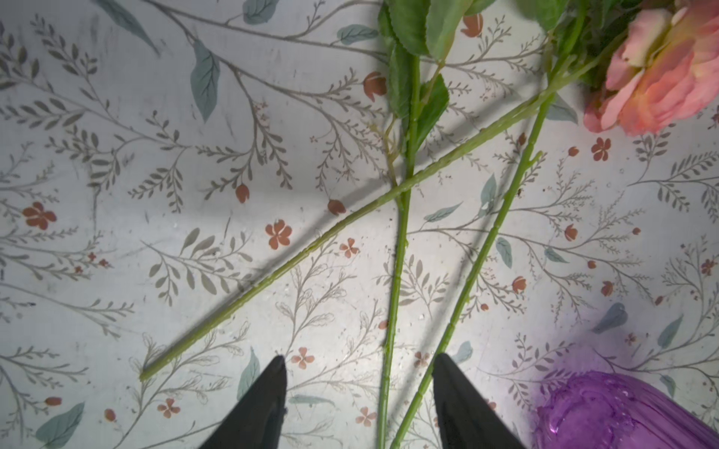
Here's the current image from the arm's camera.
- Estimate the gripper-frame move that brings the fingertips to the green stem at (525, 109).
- 10.7 cm right; 7.7 cm up; 11.1 cm forward
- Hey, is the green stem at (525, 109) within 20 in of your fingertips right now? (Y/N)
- Y
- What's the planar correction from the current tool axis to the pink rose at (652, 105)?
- 16.8 cm right; 8.0 cm up
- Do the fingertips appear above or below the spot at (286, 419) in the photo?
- above
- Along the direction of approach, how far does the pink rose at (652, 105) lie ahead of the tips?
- 9.3 cm
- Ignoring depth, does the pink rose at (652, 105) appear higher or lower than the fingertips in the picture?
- higher
